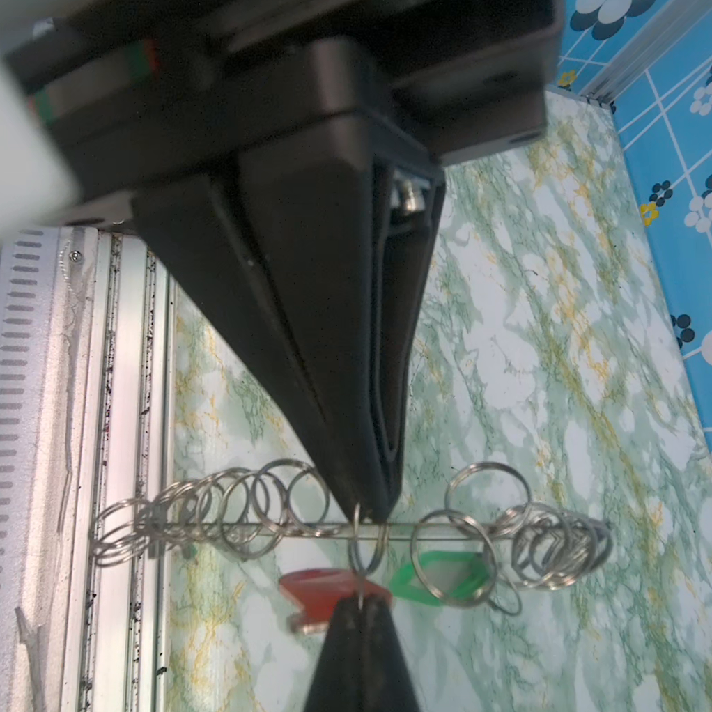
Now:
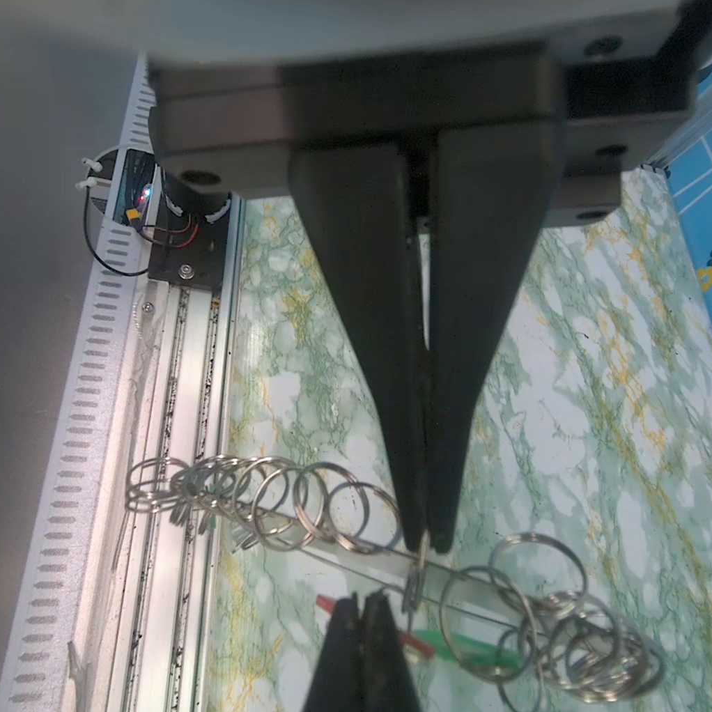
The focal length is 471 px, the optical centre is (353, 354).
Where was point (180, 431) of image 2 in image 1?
[121, 386]
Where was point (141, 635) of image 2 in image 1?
[95, 594]
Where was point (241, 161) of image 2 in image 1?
moved
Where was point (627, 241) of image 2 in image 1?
[574, 177]
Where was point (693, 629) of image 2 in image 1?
[633, 541]
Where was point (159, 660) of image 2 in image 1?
[117, 616]
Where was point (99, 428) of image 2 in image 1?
[31, 387]
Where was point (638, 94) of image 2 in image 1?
moved
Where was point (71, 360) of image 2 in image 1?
out of view
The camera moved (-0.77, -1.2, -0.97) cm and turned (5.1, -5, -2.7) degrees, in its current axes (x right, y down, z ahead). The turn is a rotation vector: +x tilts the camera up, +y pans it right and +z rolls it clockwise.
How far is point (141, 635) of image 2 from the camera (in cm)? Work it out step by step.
In image 1: (95, 594)
Lens distortion: small, but non-square pixels can throw off triangulation
Depth by eye ≈ 35.6 cm
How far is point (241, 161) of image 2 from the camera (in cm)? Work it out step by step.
In image 1: it moved, so can't triangulate
Depth by eye ≈ 8.8 cm
